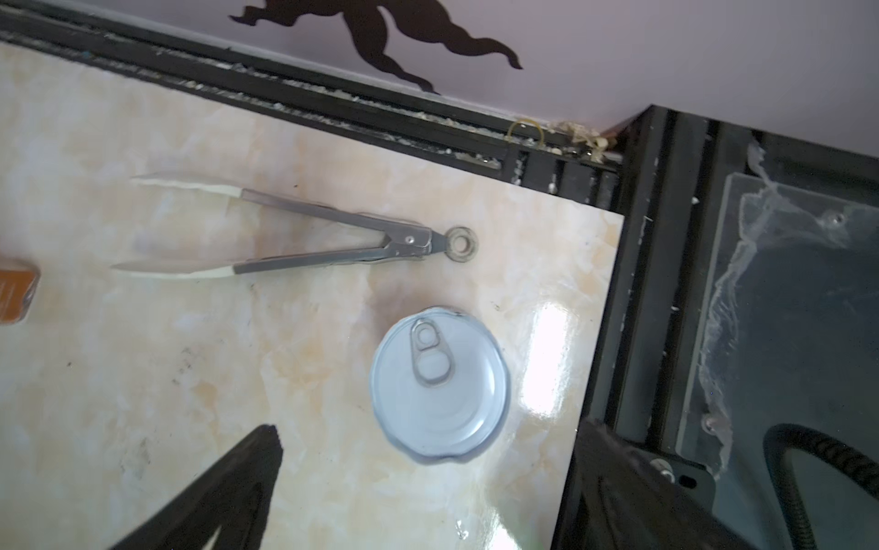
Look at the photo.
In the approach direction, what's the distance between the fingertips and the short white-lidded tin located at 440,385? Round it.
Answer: roughly 0.05 m
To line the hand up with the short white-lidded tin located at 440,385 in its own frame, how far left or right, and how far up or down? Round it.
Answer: 0.01 m to the right, then 0.04 m down
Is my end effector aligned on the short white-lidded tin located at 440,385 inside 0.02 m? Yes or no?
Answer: no
